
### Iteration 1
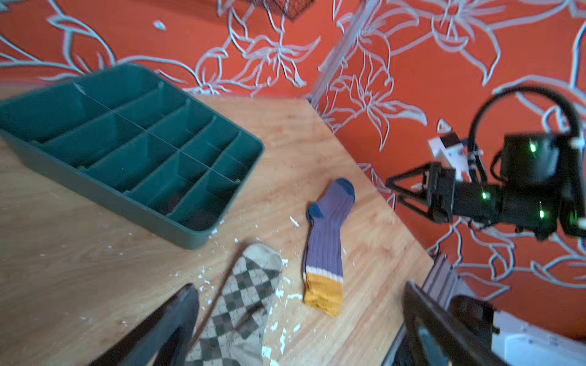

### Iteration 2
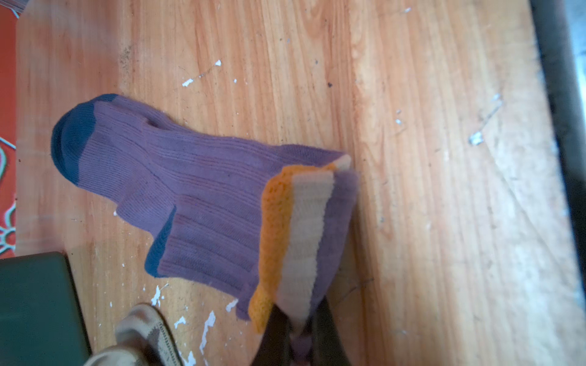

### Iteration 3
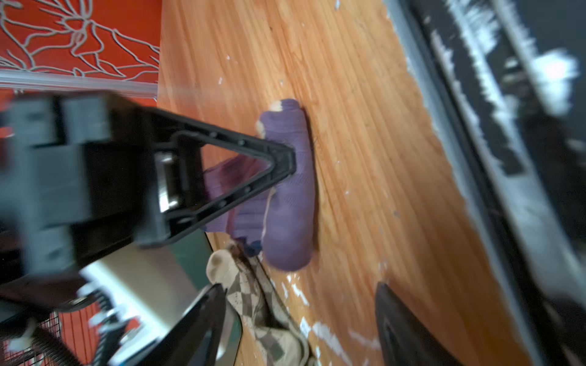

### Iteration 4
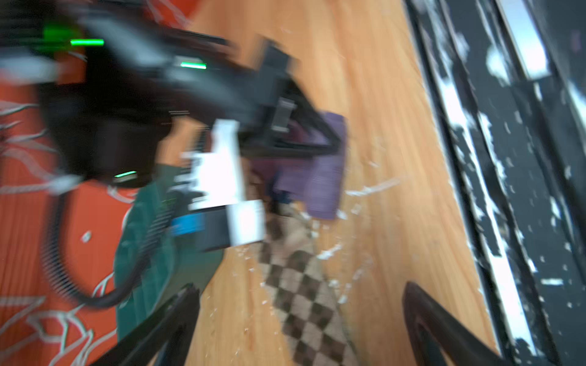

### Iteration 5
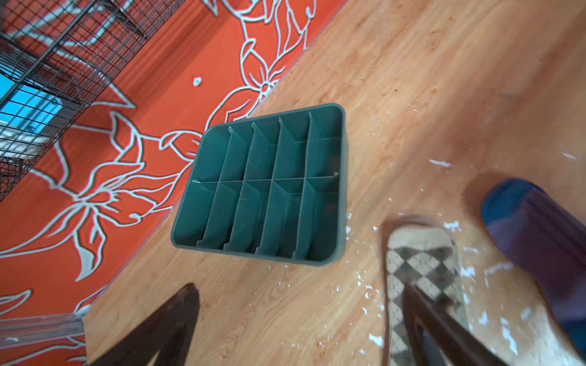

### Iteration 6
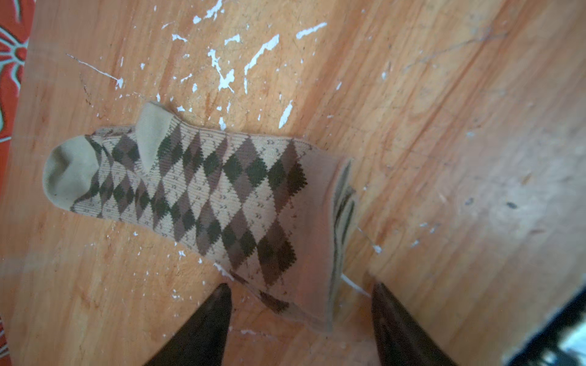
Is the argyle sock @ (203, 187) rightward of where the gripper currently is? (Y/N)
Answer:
N
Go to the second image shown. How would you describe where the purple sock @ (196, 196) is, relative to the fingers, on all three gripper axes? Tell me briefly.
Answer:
63 mm left, 18 mm up and 53 mm forward.
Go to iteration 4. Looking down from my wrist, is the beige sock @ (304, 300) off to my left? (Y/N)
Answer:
N
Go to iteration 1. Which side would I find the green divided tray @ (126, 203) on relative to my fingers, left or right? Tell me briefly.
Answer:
It's left for the green divided tray @ (126, 203).
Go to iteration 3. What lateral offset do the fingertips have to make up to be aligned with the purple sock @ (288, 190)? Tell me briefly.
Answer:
My estimate is 3 mm left.
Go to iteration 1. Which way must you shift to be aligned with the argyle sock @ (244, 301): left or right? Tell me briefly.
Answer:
I'm going with left.
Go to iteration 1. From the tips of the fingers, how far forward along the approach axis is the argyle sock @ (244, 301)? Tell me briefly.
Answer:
Something like 148 mm.
